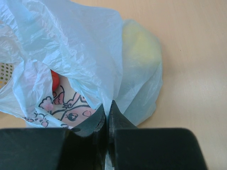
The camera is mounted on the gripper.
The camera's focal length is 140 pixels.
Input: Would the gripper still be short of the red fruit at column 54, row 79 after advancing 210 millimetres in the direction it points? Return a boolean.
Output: False
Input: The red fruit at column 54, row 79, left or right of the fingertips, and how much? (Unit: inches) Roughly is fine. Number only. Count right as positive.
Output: -5
